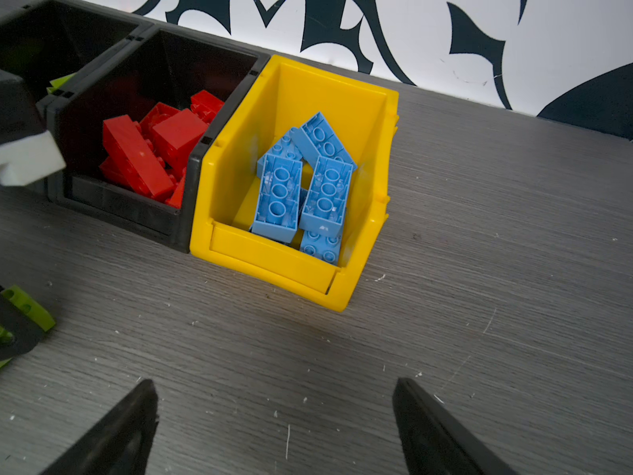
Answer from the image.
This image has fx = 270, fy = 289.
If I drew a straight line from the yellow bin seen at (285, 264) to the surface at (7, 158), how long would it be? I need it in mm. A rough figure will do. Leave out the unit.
160
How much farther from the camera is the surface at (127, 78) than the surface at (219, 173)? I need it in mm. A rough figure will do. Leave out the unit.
39
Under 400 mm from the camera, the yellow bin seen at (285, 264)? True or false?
true
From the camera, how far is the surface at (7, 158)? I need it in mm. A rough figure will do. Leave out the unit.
112
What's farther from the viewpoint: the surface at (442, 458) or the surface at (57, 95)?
surface at (57, 95)
